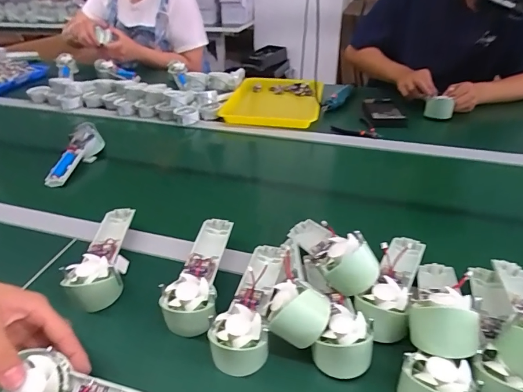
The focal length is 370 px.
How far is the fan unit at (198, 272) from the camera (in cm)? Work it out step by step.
Edges: (208, 219), (183, 337)
Actual span ≈ 15.9 cm
Span in pixels = sqrt((208 - 183)^2 + (337 - 219)^2) = 121 px
Distance = focal length * actual span / span in pixels = 370 * 15.9 / 121 = 48.6 cm
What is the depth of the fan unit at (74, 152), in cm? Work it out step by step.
Edges: (93, 123), (48, 187)
Actual span ≈ 16.6 cm
Span in pixels = sqrt((93 - 48)^2 + (187 - 123)^2) = 78 px
Distance = focal length * actual span / span in pixels = 370 * 16.6 / 78 = 78.7 cm
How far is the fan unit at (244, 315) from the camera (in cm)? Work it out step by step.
Edges: (259, 245), (235, 377)
Actual span ≈ 16.3 cm
Span in pixels = sqrt((259 - 235)^2 + (377 - 245)^2) = 134 px
Distance = focal length * actual span / span in pixels = 370 * 16.3 / 134 = 45.0 cm
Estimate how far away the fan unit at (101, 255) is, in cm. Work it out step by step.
Edges: (136, 210), (67, 295)
Actual span ≈ 15.6 cm
Span in pixels = sqrt((136 - 67)^2 + (295 - 210)^2) = 109 px
Distance = focal length * actual span / span in pixels = 370 * 15.6 / 109 = 53.0 cm
